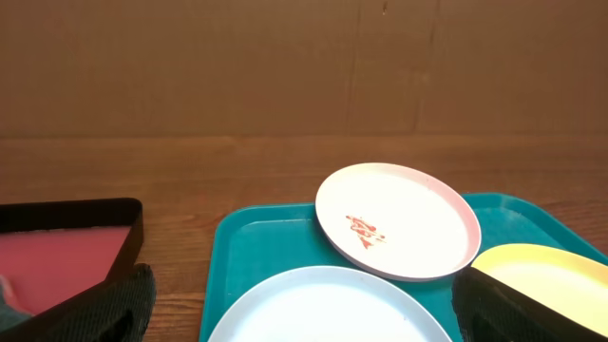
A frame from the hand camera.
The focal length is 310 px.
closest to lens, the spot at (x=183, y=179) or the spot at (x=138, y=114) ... the spot at (x=183, y=179)
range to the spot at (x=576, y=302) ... 0.289 meters
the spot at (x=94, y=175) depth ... 0.465 meters
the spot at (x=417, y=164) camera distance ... 0.528 meters
